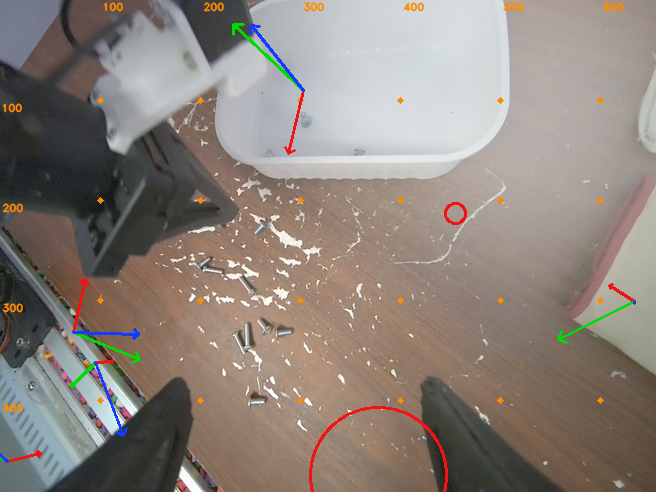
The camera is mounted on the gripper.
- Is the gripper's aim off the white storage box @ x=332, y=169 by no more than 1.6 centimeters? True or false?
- false
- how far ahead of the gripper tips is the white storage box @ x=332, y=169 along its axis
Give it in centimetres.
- 18.6 centimeters
